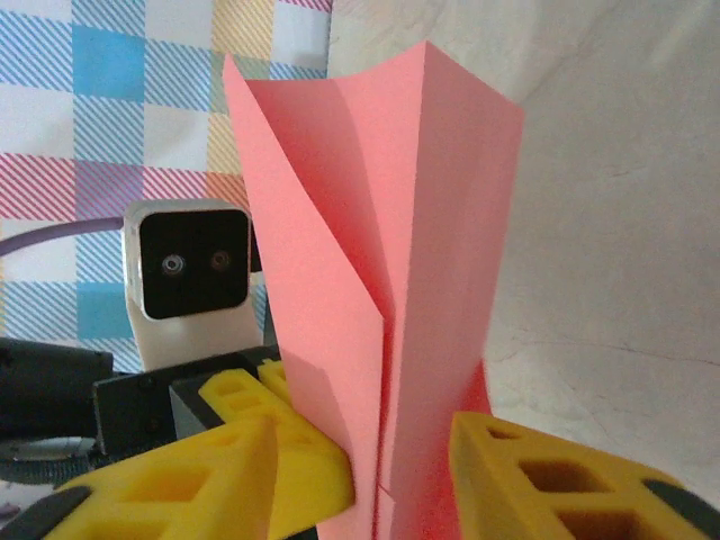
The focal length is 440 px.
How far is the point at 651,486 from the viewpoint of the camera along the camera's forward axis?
0.061m

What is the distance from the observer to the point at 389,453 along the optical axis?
10.4 centimetres

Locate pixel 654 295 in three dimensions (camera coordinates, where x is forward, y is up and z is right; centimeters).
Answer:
(18.7, -1.0, 12.8)

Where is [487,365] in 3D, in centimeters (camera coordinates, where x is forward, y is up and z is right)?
(28.9, -6.1, 8.7)

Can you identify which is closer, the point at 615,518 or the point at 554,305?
the point at 615,518

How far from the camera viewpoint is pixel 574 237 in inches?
8.94

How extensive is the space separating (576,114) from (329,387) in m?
0.199

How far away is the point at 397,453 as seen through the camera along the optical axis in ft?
0.341

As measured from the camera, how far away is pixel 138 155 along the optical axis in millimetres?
633

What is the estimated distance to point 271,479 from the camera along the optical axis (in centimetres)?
9.0

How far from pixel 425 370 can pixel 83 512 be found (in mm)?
69

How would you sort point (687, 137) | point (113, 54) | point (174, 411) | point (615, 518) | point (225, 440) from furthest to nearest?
point (113, 54) > point (687, 137) > point (174, 411) > point (225, 440) > point (615, 518)

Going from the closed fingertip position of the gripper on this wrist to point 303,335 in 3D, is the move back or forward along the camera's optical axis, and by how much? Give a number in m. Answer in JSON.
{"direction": "forward", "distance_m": 0.029}

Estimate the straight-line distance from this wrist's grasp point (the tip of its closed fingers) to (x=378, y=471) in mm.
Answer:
21

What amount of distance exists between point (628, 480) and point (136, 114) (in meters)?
0.706

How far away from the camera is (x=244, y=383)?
0.506 feet

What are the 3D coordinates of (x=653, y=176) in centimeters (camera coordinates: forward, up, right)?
(18.9, 4.1, 12.9)

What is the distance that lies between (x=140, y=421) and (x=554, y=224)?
0.218 metres

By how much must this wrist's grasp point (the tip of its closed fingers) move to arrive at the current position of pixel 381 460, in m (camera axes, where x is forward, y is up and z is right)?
(0.013, -0.010, 0.005)

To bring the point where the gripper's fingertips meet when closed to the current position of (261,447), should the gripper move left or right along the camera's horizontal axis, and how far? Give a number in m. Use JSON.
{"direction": "left", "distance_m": 0.019}

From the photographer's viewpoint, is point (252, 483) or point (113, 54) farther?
point (113, 54)

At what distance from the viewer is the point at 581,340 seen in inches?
8.73

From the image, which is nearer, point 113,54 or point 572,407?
point 572,407

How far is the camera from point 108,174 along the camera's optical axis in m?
0.624

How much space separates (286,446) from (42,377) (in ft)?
0.506

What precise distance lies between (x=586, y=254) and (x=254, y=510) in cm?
20.1

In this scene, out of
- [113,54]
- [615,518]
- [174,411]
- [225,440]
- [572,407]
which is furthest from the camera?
[113,54]
